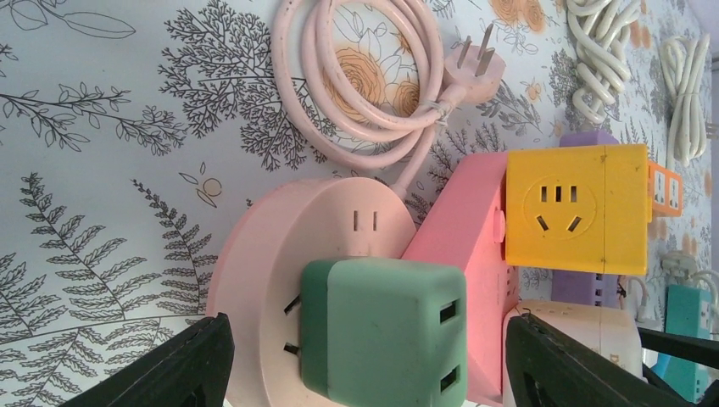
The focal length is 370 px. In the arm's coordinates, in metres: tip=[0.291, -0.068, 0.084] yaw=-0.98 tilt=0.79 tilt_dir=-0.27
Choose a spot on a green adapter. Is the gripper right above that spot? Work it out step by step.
Green adapter: pixel (382, 311)
Going straight down, the gripper lands at: (368, 335)
Gap right in the picture: about 0.001 m
Gap up in the picture: about 0.007 m
Picture right, in the arm's axes = (cos(yaw), sin(yaw)) = (cos(-0.98), sin(-0.98)) = (0.557, -0.830)
Picture up, in the arm's axes = (-sin(yaw), cos(yaw)) = (0.830, 0.557)
Move = gap right * picture right + gap up * picture up = 0.001 * (0.557, -0.830) + 0.007 * (0.830, 0.557) = (0.006, 0.003) m
Target = tip + move = (0.291, -0.068) + (0.006, 0.003) = (0.297, -0.065) m
Distance to move = sqrt(0.006^2 + 0.003^2) = 0.007 m
Lined up (within 0.02 m)? 0.007 < 0.02, so yes
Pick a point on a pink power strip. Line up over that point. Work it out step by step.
Pink power strip: pixel (458, 239)
Going straight down, the gripper lands at: (368, 335)
Gap right in the picture: about 0.066 m
Gap up in the picture: about 0.021 m
Picture right, in the arm's axes = (cos(yaw), sin(yaw)) = (cos(-0.98), sin(-0.98)) = (0.557, -0.830)
Picture up, in the arm's axes = (-sin(yaw), cos(yaw)) = (0.830, 0.557)
Move = gap right * picture right + gap up * picture up = 0.066 * (0.557, -0.830) + 0.021 * (0.830, 0.557) = (0.054, -0.043) m
Target = tip + move = (0.291, -0.068) + (0.054, -0.043) = (0.345, -0.111) m
Distance to move = sqrt(0.054^2 + (-0.043)^2) = 0.069 m
Lined up before moving (within 0.02 m)? 0.069 >= 0.02, so no
